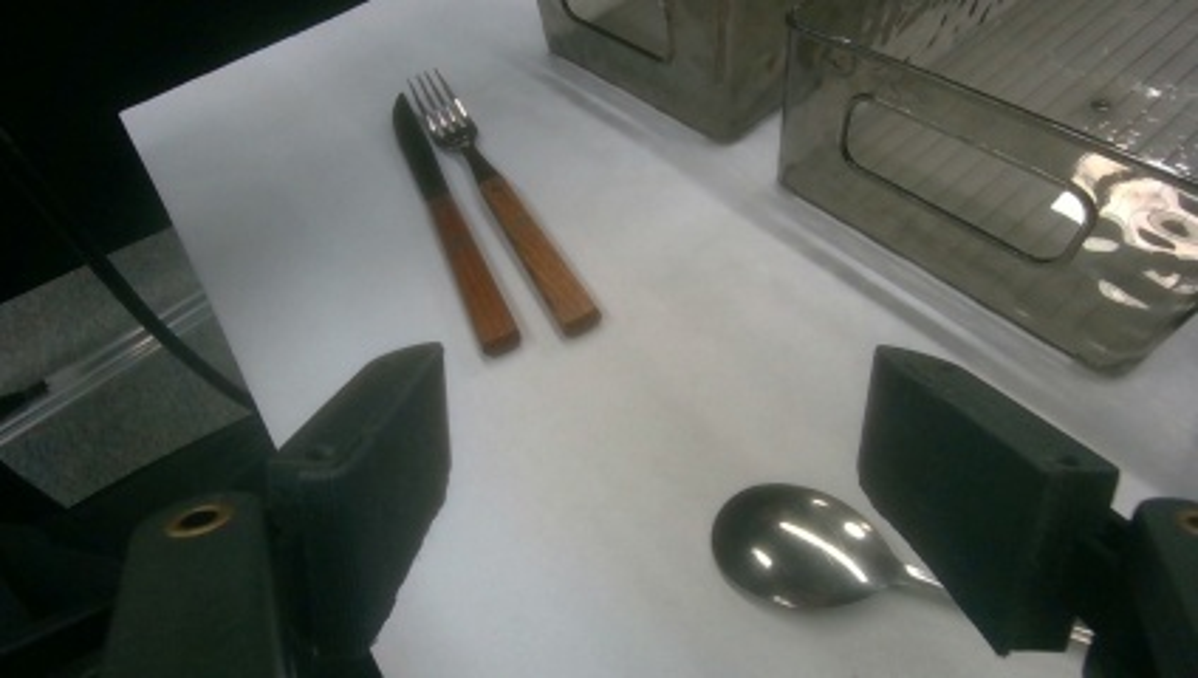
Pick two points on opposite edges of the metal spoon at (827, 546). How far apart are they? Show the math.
True size ≈ 3.3 cm
Endpoints: (827, 495), (827, 605)
Apparent size = 605 − 495 = 110 px
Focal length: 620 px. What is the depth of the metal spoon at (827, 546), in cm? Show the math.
Depth = focal length × true size / apparent size = 620 × 3.3 / 110 = 18.6 cm
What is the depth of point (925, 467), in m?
0.085
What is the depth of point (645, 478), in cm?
20.8
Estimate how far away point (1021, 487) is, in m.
0.069
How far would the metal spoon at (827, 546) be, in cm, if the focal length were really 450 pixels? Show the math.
Depth = focal length × true size / apparent size = 450 × 3.3 / 110 = 13.5 cm
